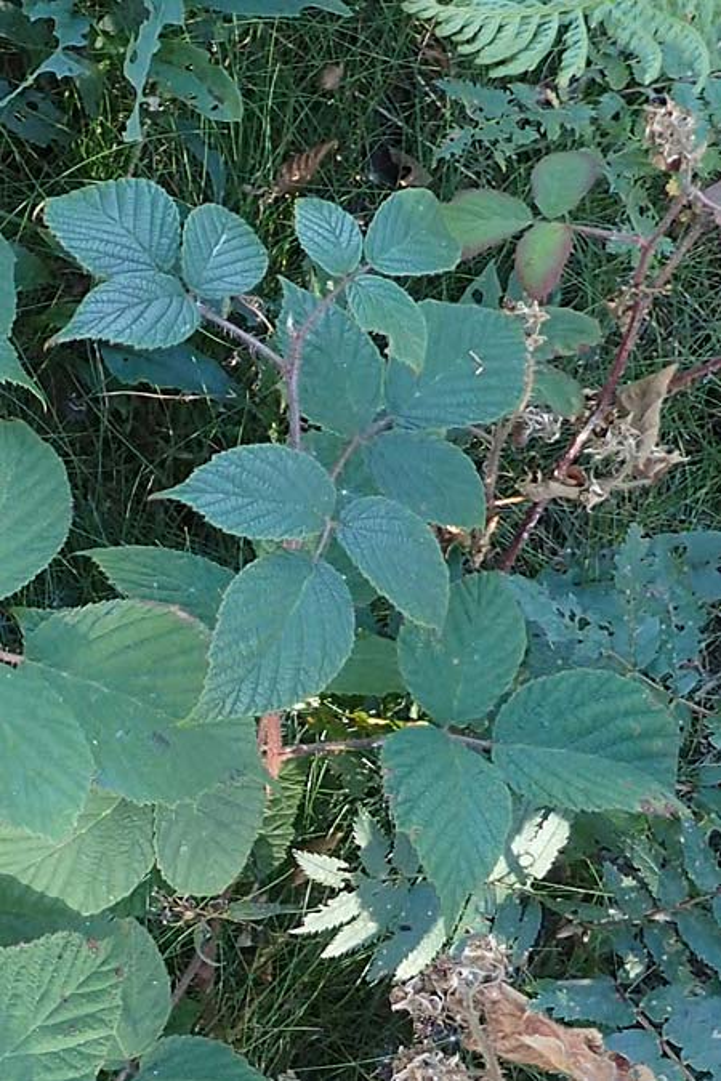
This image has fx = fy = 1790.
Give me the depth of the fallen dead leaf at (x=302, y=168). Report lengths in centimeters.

Roughly 86.3 centimeters.

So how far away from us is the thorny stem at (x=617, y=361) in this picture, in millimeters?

I'd say 705 millimeters.

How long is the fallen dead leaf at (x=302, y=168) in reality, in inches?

Looks like 1.6 inches.

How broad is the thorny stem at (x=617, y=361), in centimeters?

It measures about 0.5 centimeters.

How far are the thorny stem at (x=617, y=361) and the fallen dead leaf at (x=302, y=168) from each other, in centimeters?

I'd say 23.1 centimeters.

